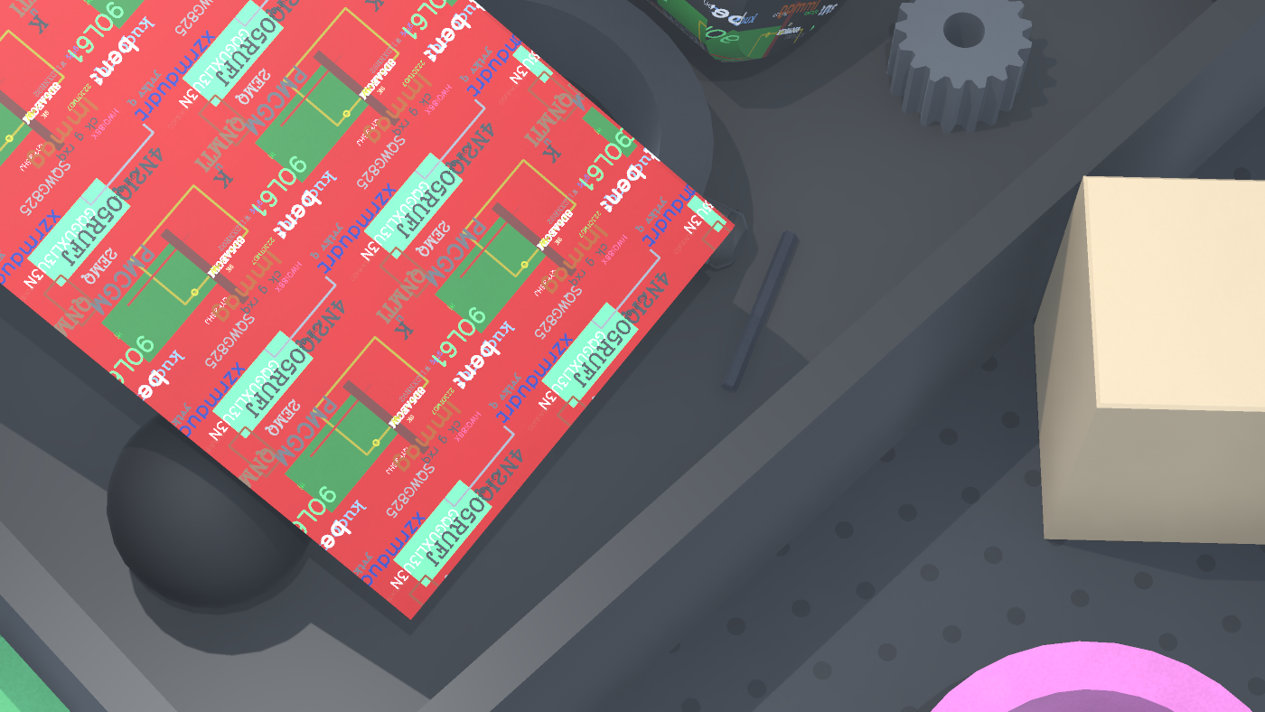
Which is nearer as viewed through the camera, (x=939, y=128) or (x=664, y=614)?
(x=664, y=614)

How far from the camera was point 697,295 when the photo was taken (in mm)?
733

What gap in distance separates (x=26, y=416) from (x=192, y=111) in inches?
4.82

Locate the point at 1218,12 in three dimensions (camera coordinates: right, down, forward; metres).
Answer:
(0.149, -0.087, 0.689)

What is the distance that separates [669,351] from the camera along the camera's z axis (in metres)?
0.725

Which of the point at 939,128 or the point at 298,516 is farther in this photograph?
the point at 939,128

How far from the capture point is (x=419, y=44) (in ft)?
2.113

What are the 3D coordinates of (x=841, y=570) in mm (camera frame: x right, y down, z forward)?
(54, 56, 702)

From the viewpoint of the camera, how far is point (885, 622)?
696 millimetres

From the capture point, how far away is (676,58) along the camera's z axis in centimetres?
71.9

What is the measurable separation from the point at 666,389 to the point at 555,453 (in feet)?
0.114

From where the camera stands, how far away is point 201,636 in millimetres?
689

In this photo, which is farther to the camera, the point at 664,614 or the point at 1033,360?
the point at 1033,360

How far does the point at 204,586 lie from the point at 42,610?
0.174ft

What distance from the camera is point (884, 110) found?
75.8 cm

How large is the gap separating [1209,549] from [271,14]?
27.8cm

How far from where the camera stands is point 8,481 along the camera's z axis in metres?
0.707
